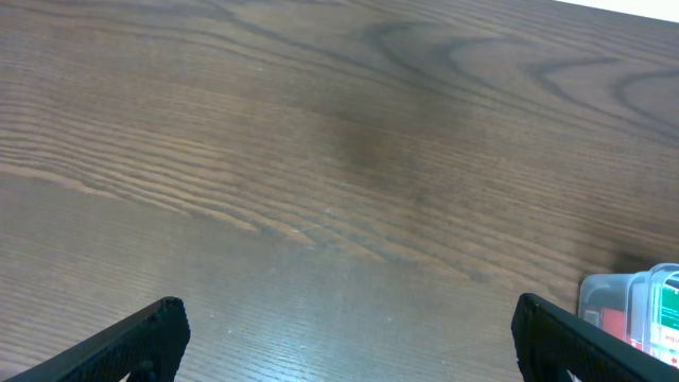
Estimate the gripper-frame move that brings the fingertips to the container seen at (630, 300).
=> Right 9.8 inches; down 5.6 inches; forward 6.0 inches
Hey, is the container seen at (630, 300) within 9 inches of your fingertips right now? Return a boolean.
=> False
